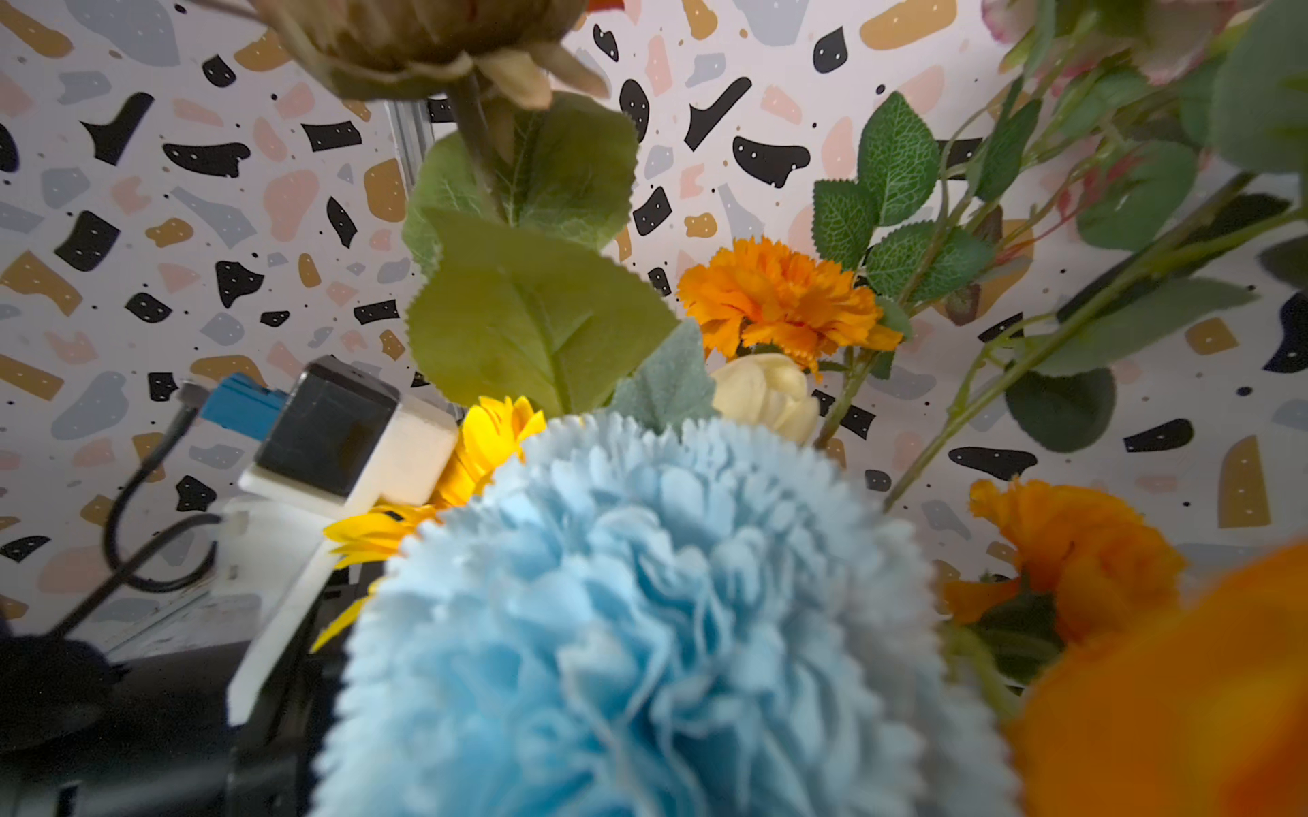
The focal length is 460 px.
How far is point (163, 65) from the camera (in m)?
0.384
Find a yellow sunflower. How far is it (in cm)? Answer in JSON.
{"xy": [497, 427], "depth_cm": 13.3}
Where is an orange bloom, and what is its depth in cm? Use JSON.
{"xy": [760, 296], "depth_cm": 15.3}
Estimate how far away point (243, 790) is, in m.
0.111
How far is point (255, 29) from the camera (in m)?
0.418
